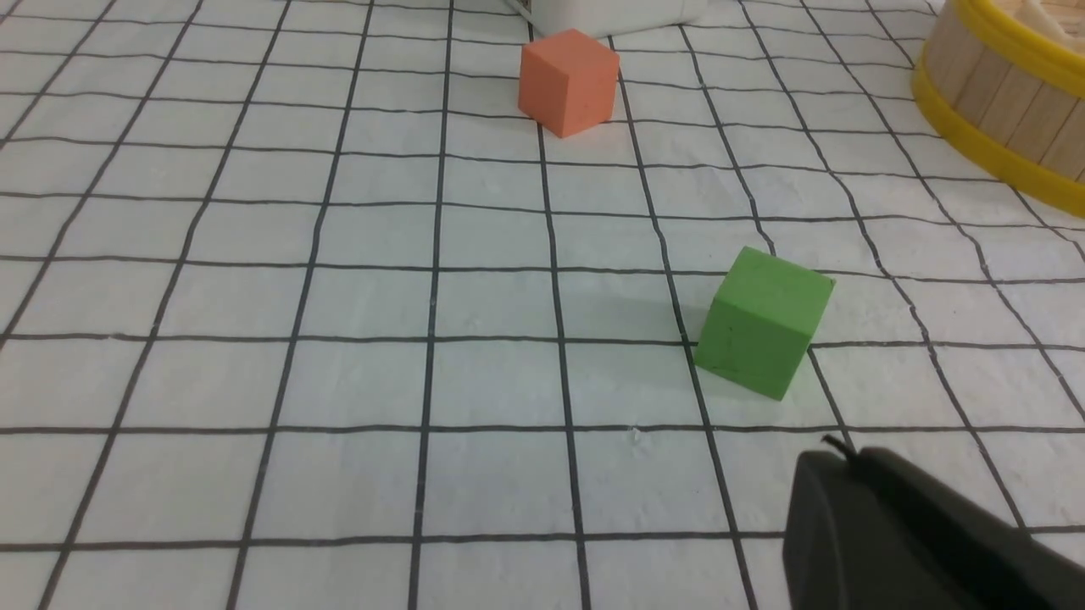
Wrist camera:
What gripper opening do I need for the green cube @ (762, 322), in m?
About 0.035 meters across.
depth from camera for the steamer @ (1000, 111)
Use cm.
39.4 centimeters from the camera.
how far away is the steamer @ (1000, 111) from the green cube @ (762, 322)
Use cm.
They're about 23.2 centimeters apart.
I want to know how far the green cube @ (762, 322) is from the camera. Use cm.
The camera is 26.2 centimeters from the green cube @ (762, 322).
